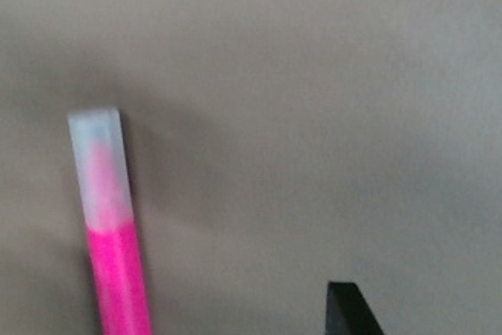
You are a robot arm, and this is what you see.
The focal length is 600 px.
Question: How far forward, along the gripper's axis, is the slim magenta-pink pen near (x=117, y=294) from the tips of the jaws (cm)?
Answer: 2.2 centimeters.

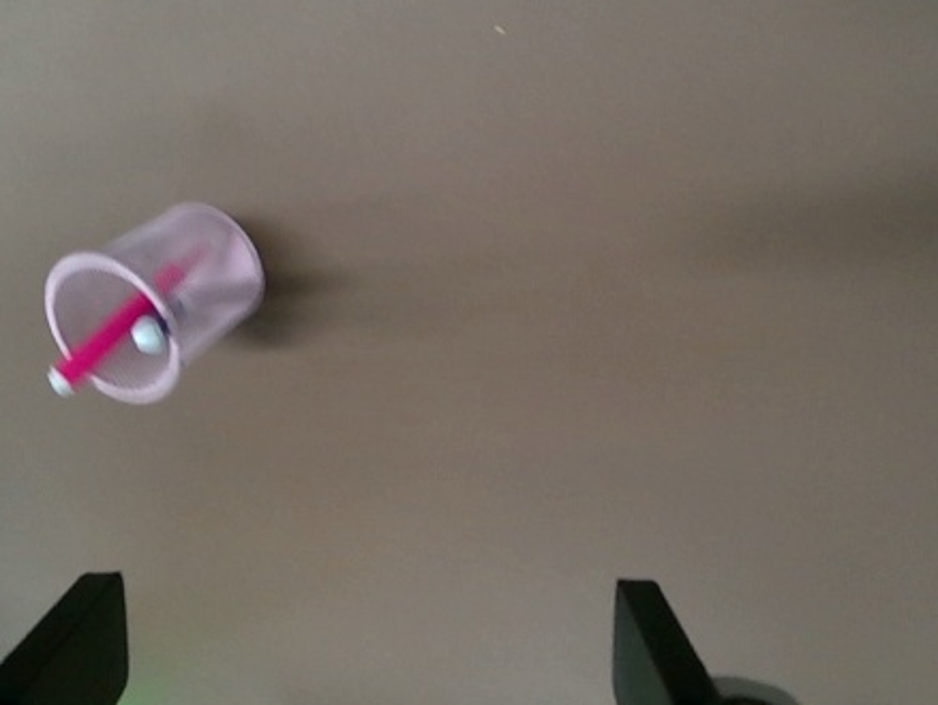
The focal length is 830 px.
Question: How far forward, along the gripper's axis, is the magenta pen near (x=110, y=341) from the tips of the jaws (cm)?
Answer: 31.4 centimeters.

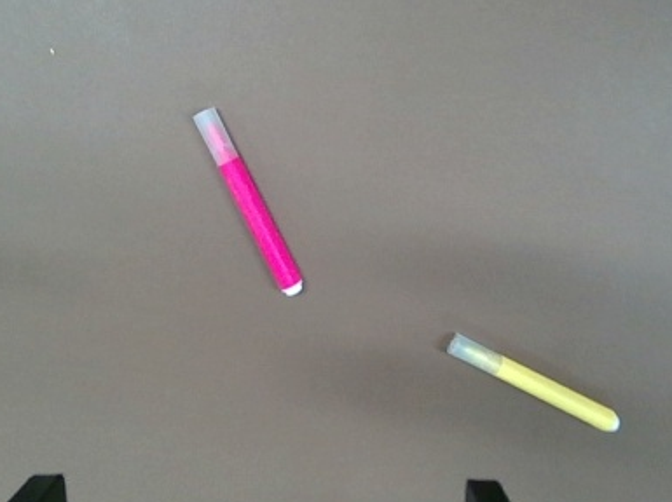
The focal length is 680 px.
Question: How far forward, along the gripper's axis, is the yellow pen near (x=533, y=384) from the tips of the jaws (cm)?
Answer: 29.3 centimeters.

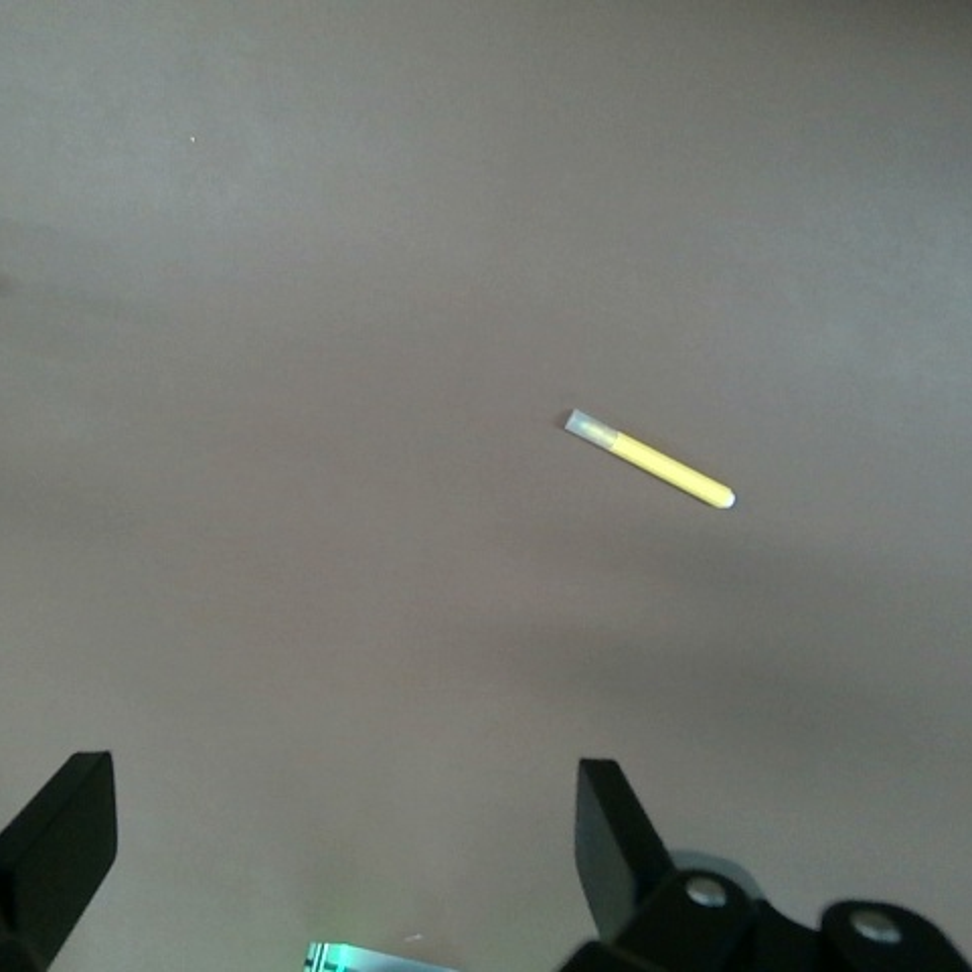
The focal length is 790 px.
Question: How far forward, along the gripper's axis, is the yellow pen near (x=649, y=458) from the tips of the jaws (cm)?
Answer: 39.7 centimeters.

